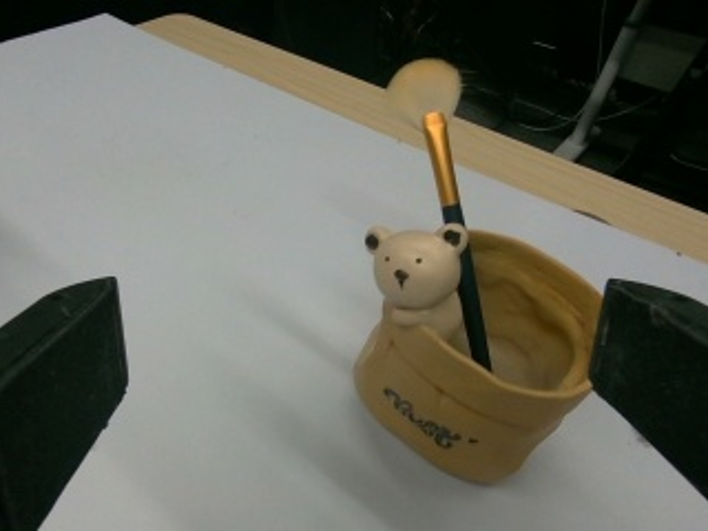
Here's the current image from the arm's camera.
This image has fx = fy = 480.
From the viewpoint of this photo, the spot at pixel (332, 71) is 20 inches away.
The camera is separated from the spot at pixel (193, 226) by 12 inches.
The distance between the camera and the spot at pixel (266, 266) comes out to 11 inches.
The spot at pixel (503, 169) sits 16 inches from the camera.
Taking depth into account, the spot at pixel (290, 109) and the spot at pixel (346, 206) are 5 inches apart.
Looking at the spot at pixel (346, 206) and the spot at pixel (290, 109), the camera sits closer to the spot at pixel (346, 206).
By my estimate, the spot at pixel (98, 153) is 13 inches from the camera.
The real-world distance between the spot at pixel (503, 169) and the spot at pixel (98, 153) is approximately 12 inches.
